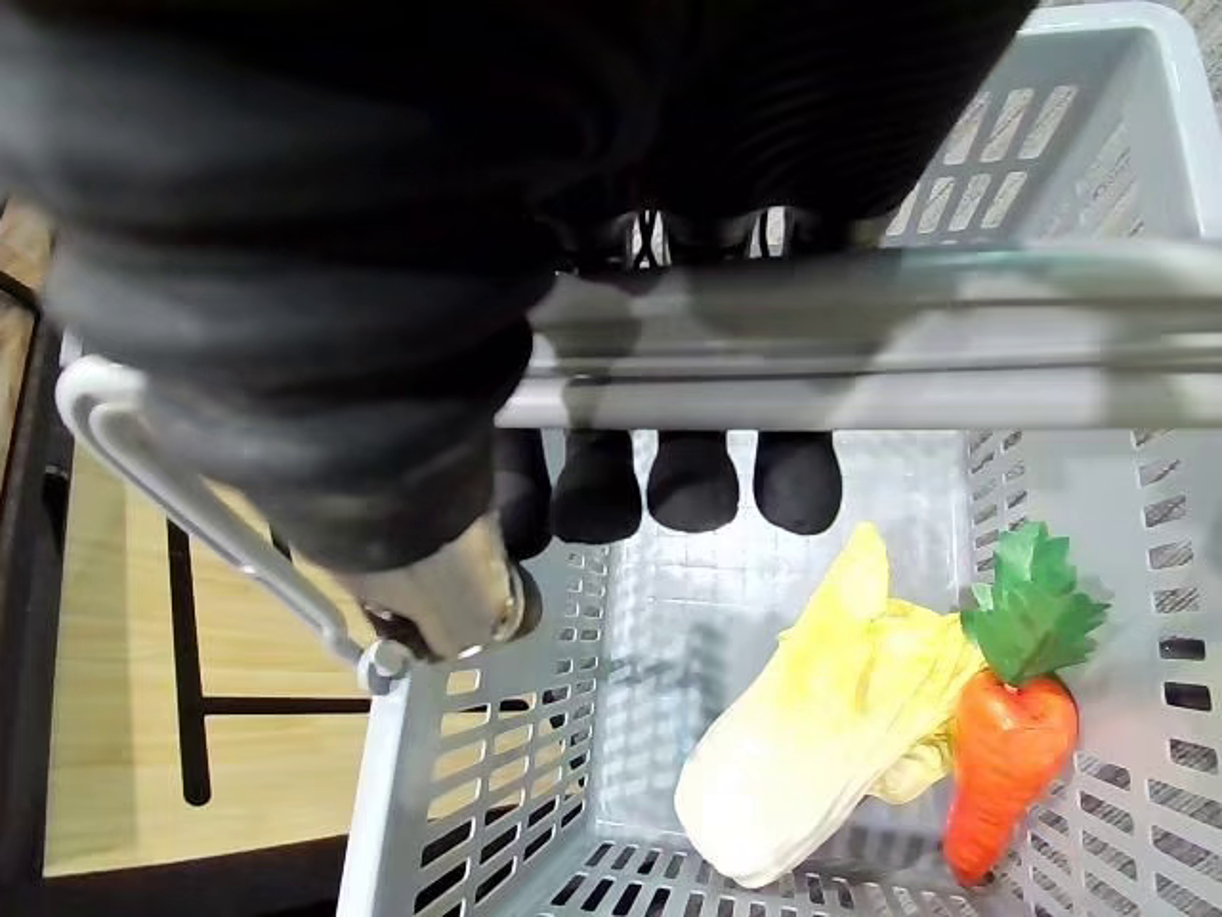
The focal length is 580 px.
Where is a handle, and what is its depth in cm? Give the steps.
Position in the image: (915, 333)
Edges: (858, 258), (859, 428)
Size in pixels = √((859 - 858)² + (428 - 258)²) = 170 px
True size ≈ 2.5 cm
Distance from the camera = focal length · true size / size in pixels = 580 · 2.5 / 170 = 8.5 cm
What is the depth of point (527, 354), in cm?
6.6
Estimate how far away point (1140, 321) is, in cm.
7.9
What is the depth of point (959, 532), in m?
0.318
